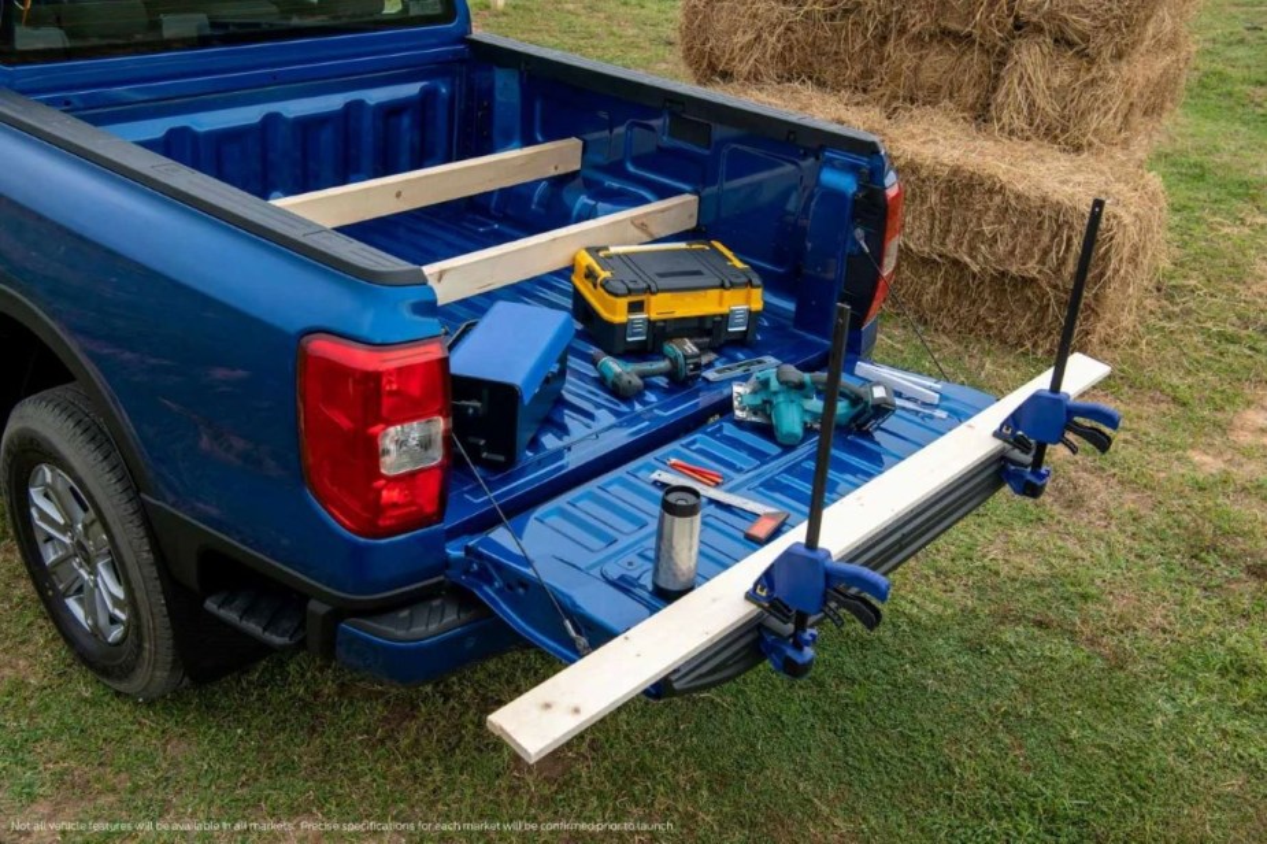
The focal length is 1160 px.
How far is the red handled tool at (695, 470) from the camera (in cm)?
286.9
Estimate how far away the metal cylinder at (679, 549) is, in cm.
235.5
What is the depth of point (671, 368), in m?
3.252
